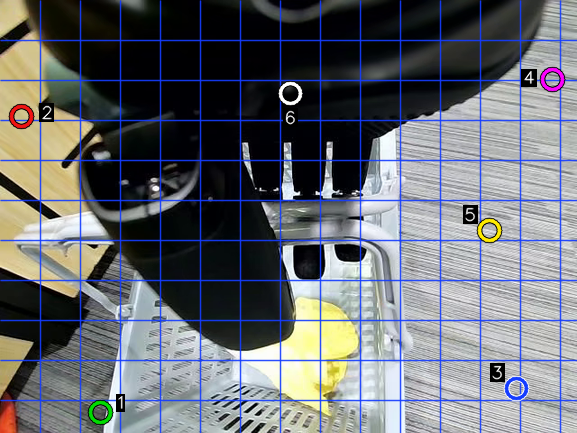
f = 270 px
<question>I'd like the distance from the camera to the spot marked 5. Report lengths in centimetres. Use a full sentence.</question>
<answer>The distance from the camera to the spot marked 5 is 69.9 cm.</answer>
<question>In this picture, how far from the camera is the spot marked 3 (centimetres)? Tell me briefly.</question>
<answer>The scene depth at the spot marked 3 is 51.3 cm.</answer>
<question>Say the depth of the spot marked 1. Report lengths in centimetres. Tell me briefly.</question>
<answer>The spot marked 1 sits 53.3 cm from the camera.</answer>
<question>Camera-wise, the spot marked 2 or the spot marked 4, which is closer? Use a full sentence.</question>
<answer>When the spot marked 2 and the spot marked 4 are compared by distance to the camera, the closer is the spot marked 2.</answer>
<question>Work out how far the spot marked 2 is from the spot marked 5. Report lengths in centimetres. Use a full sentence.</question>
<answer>The Euclidean distance from the spot marked 2 to the spot marked 5 measures 99.2 cm.</answer>
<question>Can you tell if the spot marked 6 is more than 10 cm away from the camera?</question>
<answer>No</answer>
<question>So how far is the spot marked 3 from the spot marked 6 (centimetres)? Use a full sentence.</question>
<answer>The distance of the spot marked 3 from the spot marked 6 is about 72.0 cm.</answer>
